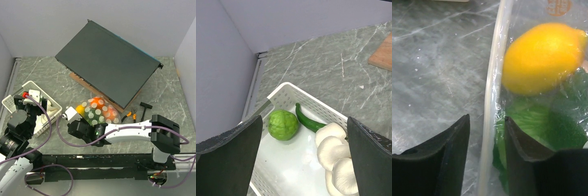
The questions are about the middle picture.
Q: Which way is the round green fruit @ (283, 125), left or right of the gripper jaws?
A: left
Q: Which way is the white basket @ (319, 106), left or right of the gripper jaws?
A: right
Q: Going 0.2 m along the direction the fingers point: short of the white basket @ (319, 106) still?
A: no
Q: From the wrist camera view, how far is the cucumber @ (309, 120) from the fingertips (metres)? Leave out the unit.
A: 0.280
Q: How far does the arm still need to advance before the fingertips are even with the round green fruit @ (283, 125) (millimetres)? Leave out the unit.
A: 124
